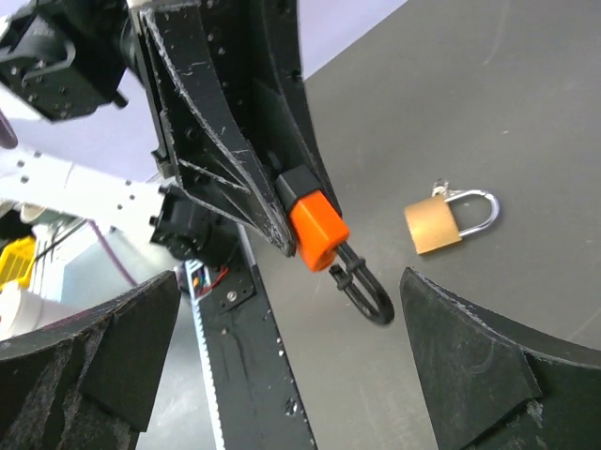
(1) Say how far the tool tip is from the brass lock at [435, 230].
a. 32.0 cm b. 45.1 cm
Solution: a
